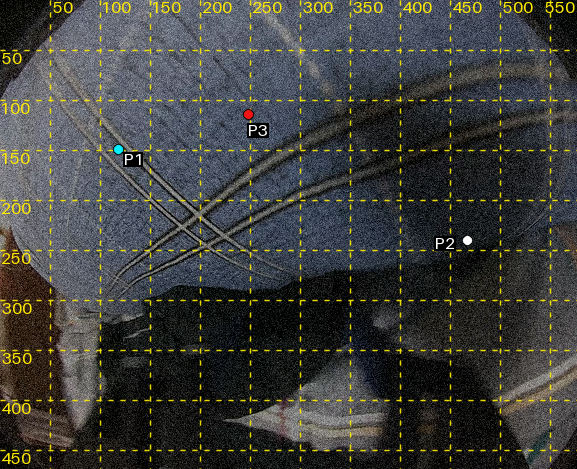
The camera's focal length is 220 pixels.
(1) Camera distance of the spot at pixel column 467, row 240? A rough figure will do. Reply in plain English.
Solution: The camera sees the spot at pixel column 467, row 240 at a depth of 81 millimetres.
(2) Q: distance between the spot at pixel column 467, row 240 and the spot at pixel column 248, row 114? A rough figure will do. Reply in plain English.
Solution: The Euclidean distance from the spot at pixel column 467, row 240 to the spot at pixel column 248, row 114 measures 103 millimetres.
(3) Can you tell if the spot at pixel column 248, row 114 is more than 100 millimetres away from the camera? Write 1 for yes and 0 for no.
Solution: 0
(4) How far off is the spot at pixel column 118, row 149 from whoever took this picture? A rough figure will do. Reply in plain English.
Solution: The spot at pixel column 118, row 149 lies at roughly 50 millimetres from the camera.
